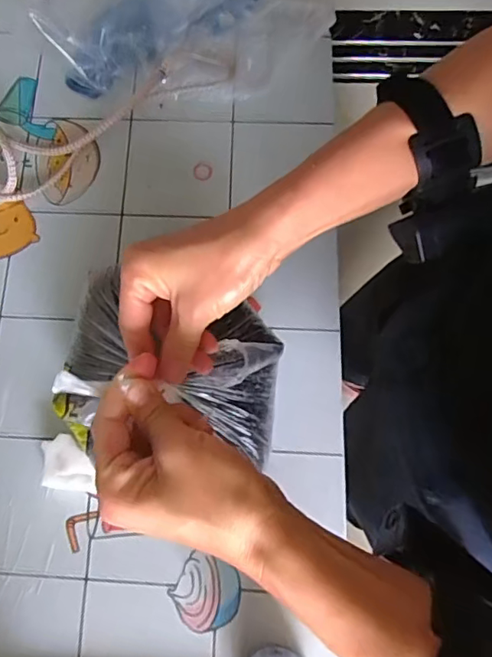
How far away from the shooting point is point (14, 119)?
0.479 meters

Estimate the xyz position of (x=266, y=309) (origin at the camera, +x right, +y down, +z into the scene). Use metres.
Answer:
(0.017, -0.018, 0.458)

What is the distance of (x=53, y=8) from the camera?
1.367 ft

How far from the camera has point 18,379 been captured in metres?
0.441

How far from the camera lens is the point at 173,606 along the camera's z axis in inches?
16.65

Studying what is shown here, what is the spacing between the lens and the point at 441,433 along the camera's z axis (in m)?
0.369

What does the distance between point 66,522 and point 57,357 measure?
13.0cm

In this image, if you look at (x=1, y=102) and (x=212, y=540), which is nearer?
(x=212, y=540)

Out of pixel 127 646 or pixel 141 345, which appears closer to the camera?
pixel 141 345

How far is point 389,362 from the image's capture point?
1.364 ft

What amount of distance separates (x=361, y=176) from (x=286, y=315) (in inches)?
7.46

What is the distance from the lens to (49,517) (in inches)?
16.81

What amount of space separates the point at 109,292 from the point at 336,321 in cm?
19.7

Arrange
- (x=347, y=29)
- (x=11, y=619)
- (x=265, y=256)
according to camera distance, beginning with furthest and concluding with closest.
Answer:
(x=347, y=29)
(x=11, y=619)
(x=265, y=256)

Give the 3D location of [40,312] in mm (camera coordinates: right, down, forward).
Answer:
(-182, -15, 450)

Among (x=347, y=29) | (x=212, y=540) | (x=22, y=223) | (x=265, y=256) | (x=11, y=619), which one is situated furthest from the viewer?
(x=347, y=29)

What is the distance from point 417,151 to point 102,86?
0.318 meters

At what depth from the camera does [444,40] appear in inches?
55.61

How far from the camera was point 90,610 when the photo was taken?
41.6cm

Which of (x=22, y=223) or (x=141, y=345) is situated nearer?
(x=141, y=345)

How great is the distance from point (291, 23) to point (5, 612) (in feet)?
1.844

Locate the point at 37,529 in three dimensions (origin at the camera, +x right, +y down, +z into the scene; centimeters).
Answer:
(-16.7, 15.7, 42.5)
